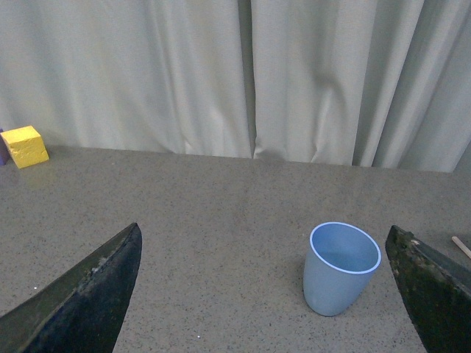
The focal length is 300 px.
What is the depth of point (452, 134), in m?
0.67
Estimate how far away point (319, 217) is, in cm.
53.7
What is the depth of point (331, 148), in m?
0.68
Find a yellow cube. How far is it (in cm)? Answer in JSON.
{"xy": [24, 146], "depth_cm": 59.5}
